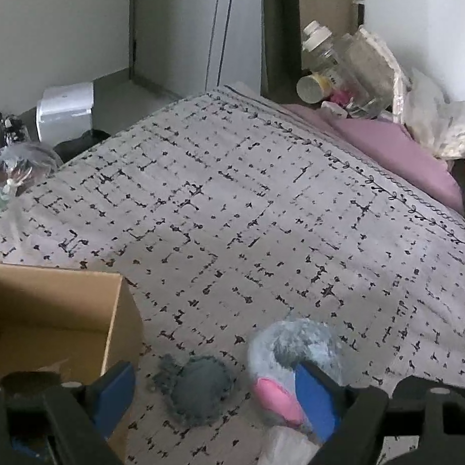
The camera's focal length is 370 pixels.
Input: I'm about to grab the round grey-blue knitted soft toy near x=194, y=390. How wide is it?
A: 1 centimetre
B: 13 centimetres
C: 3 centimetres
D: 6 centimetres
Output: D
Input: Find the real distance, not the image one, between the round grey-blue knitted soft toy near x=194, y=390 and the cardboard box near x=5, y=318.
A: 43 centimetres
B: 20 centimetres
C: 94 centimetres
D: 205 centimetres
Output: B
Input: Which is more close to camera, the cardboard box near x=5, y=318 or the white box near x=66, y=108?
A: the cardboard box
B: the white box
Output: A
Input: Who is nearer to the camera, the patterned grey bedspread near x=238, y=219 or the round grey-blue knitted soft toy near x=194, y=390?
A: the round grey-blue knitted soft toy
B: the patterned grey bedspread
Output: A
